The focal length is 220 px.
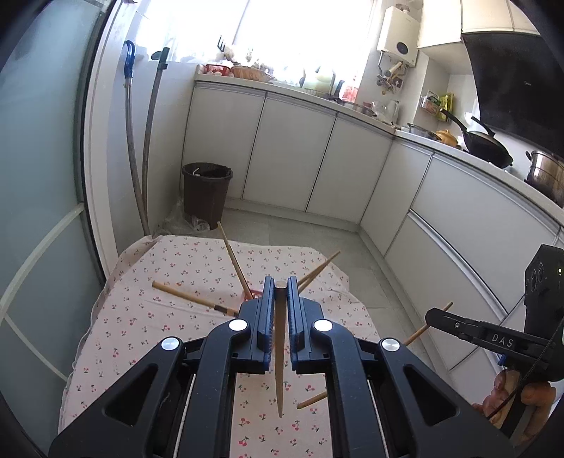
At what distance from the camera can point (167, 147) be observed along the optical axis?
34.05 inches

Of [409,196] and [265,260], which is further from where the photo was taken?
[409,196]

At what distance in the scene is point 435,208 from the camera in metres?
0.793

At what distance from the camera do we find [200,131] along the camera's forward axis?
104.8 centimetres

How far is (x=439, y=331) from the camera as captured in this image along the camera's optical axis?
24.88 inches

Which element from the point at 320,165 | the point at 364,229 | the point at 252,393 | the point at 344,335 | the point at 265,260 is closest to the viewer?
the point at 344,335

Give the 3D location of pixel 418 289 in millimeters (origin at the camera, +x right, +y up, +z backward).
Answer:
(619, -269, -822)

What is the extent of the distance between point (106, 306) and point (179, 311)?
0.531 feet

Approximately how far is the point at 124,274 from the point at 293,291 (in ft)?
1.547

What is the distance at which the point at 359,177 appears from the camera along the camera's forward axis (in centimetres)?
126.6

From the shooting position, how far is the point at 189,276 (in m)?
0.455

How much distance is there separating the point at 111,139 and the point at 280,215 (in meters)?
1.076

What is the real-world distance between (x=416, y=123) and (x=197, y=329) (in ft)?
5.910

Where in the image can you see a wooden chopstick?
(279,370)

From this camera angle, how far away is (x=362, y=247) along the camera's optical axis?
1.352 m

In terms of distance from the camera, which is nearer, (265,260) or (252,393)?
(252,393)

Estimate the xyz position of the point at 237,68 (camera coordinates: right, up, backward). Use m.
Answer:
(-0.255, 0.924, -0.975)

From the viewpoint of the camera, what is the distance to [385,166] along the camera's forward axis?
3.988 feet

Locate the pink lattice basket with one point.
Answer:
(255, 293)

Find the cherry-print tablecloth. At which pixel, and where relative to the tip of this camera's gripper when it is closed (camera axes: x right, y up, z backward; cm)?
(148,317), offset (-25.5, -13.3, -20.4)
